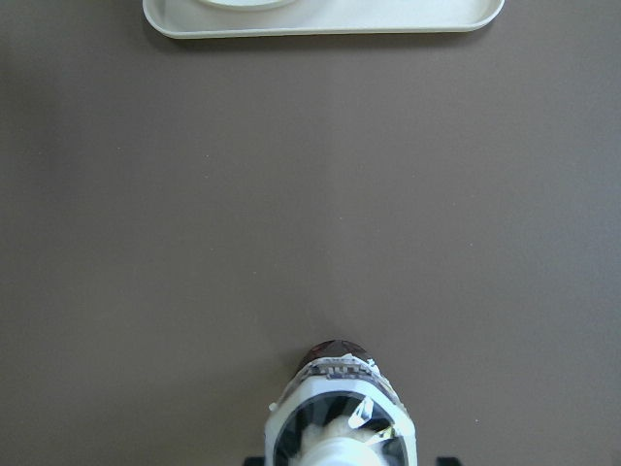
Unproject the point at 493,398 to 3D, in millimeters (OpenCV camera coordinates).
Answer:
(135, 124, 333)

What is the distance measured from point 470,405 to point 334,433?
211mm

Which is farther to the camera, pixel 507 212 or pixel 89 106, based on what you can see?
pixel 89 106

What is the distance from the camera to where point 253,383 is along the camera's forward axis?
34.5cm

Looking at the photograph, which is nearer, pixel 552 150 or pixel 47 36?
pixel 552 150

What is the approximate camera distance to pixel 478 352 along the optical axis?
0.338 m

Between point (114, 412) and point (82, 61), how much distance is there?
0.299 metres

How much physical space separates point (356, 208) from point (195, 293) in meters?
0.146

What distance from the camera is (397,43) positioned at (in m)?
0.379

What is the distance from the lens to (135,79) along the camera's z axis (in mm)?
390

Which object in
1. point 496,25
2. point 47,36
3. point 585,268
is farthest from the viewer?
point 47,36

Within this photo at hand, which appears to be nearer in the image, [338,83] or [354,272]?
[354,272]

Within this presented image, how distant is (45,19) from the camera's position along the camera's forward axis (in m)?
0.404

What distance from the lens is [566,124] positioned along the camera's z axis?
35.9cm

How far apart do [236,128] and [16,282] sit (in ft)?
0.728

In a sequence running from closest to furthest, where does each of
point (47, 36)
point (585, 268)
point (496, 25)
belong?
1. point (585, 268)
2. point (496, 25)
3. point (47, 36)

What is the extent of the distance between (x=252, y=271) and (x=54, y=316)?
165 millimetres

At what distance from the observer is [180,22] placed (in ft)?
1.287

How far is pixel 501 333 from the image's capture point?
0.339m

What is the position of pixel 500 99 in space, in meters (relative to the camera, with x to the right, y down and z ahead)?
(0.154, -0.108, 0.366)

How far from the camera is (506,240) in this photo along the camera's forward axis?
13.74 inches

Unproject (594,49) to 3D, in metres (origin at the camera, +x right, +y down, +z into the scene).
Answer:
(0.232, -0.149, 0.367)

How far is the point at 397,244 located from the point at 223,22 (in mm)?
241
